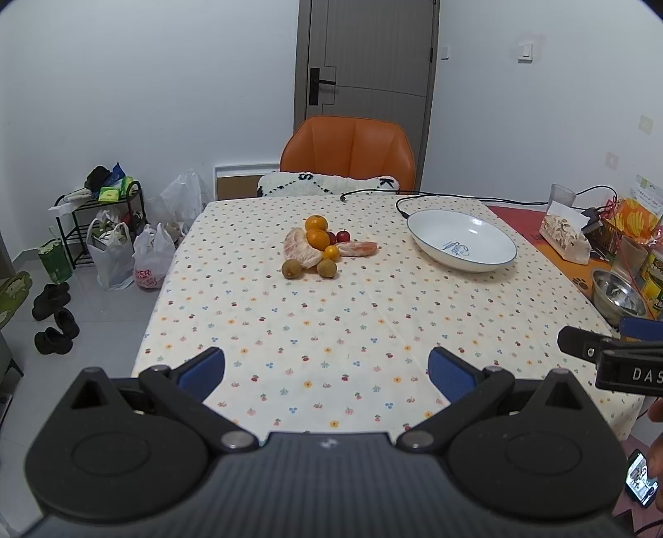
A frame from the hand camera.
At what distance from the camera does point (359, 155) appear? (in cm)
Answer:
~105.1 cm
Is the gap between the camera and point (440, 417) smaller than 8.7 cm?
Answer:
Yes
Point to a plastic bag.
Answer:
(151, 262)
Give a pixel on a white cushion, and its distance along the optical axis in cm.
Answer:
(328, 184), 98.7 cm
